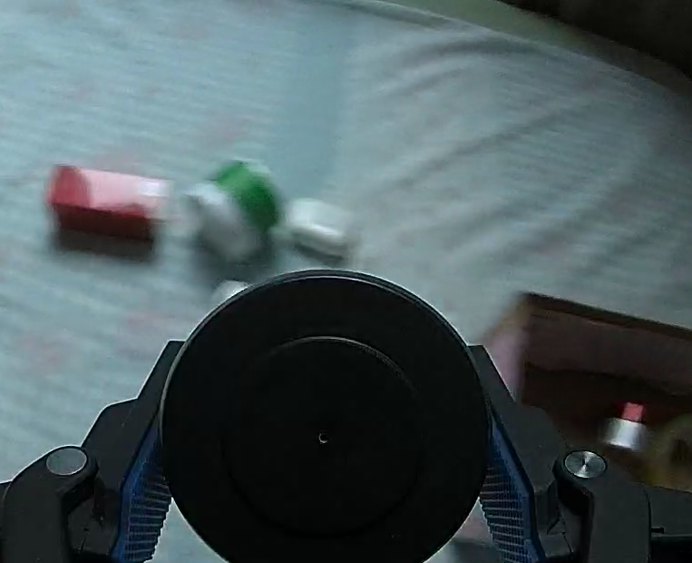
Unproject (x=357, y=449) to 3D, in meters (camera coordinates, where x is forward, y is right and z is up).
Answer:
(0.090, 0.002, -0.028)

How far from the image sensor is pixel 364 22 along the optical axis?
67.6 centimetres

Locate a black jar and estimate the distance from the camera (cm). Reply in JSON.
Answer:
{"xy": [326, 433], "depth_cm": 9.0}

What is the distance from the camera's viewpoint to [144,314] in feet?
1.417

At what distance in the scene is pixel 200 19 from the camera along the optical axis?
636 millimetres

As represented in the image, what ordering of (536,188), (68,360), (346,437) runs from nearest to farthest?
(346,437) < (68,360) < (536,188)

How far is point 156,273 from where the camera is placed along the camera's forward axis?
1.489 feet

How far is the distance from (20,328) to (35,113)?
26.5 centimetres

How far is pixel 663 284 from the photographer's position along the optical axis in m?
0.533

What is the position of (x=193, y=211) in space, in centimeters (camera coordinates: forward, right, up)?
(45.9, -13.0, 6.0)

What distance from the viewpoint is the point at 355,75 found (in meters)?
0.622

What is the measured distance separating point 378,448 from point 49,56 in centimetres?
67.5

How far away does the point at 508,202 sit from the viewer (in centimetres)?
57.0

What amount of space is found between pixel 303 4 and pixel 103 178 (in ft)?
1.263

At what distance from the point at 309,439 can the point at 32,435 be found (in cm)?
37.8

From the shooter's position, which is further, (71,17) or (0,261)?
(71,17)

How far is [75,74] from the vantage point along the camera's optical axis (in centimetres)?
56.3
